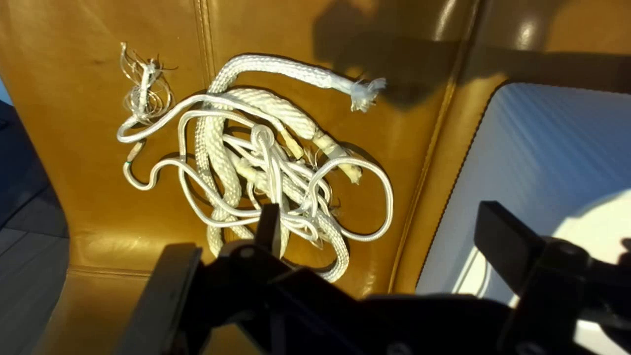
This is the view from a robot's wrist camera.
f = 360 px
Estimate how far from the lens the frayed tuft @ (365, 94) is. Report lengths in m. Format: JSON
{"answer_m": 0.291}
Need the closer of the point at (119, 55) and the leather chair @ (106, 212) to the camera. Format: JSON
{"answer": "point at (119, 55)"}
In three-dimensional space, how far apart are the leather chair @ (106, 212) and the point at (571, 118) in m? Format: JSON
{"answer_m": 0.476}
